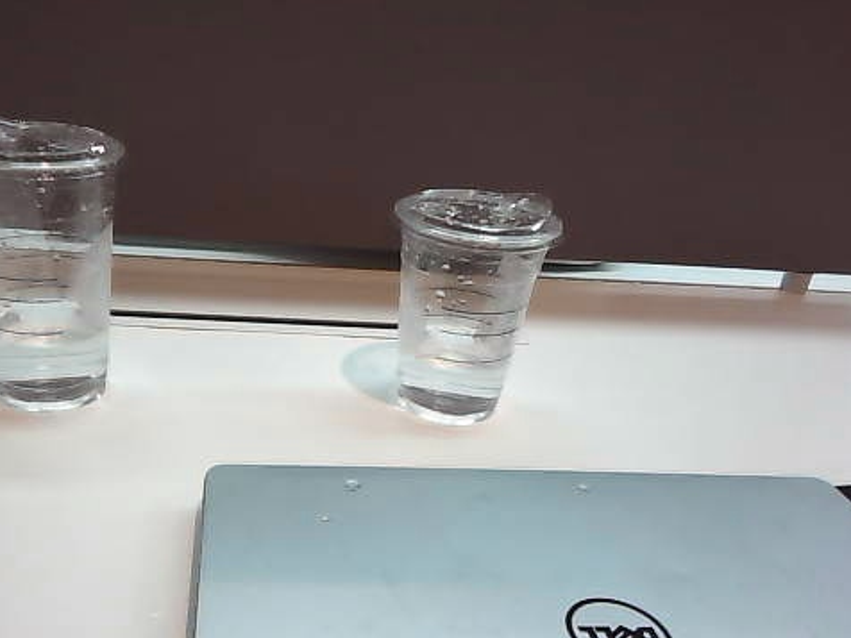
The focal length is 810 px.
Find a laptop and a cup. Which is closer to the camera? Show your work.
Laptop: at (660, 633), depth ≈ 31.8 cm
Cup: at (33, 184), depth ≈ 40.2 cm
Compare the depths: 31.8 < 40.2
Closer: laptop
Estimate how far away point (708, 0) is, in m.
0.64
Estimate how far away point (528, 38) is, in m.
0.65
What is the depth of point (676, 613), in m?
0.33
